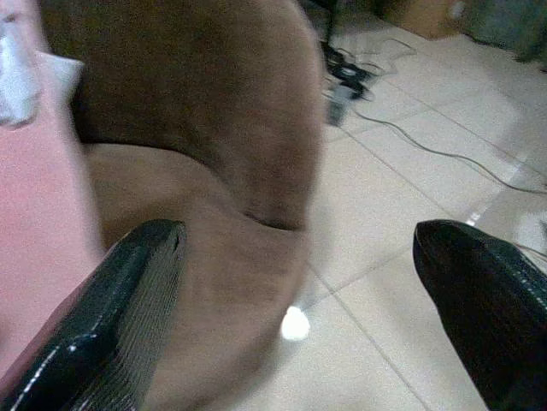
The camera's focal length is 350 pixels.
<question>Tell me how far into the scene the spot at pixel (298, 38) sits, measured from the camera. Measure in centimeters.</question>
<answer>I'd estimate 47.2 cm.</answer>
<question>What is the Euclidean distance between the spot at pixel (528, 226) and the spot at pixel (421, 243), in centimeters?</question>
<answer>It comes to 123.6 cm.</answer>
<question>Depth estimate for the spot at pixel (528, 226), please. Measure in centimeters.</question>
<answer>Somewhere near 107.8 cm.</answer>
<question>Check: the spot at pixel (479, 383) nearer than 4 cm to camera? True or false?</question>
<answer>False</answer>
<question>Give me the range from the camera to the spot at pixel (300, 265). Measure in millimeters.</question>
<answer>Roughly 532 mm from the viewpoint.</answer>
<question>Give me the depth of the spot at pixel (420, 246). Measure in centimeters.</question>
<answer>The spot at pixel (420, 246) sits about 10.0 cm away.</answer>
